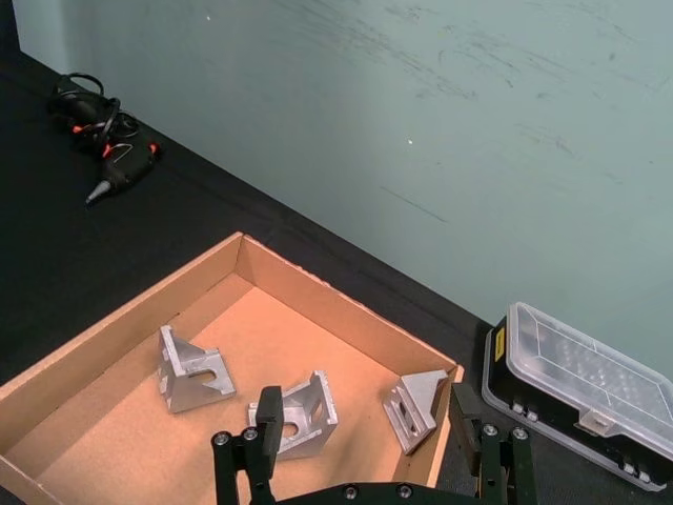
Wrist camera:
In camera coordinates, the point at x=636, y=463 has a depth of 31.3 cm.
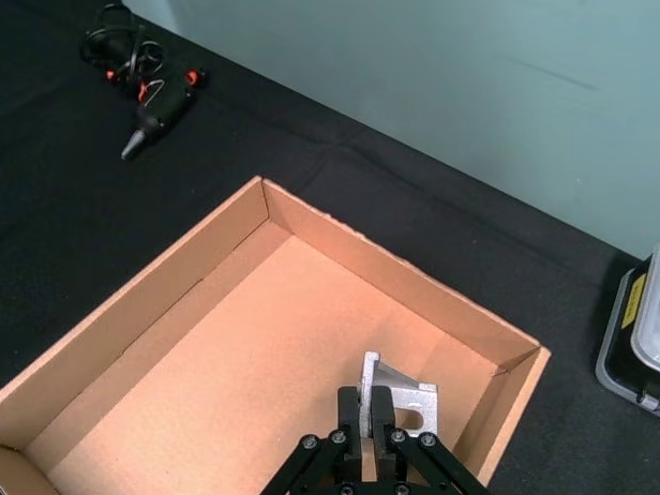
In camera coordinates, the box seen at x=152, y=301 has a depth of 24.9 cm.
